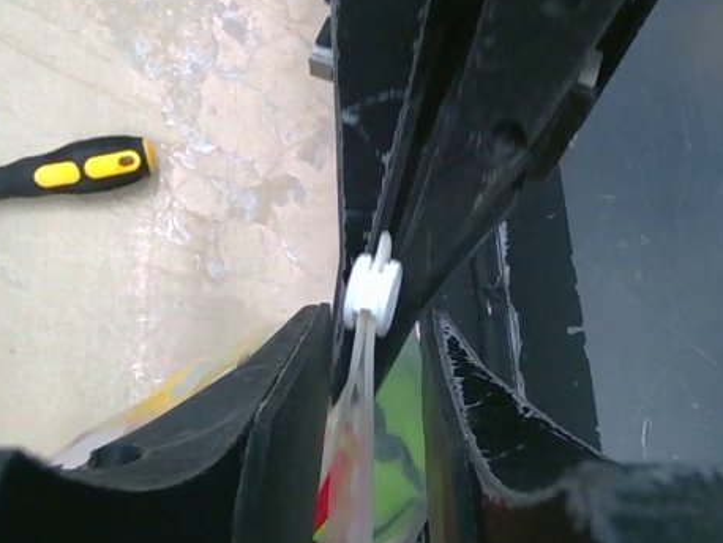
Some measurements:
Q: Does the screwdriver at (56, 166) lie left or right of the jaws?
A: Left, judging by the image.
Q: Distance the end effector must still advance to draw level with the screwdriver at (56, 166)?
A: 18.3 centimeters more.
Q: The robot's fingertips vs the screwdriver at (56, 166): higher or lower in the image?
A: The robot's fingertips are lower in the image.
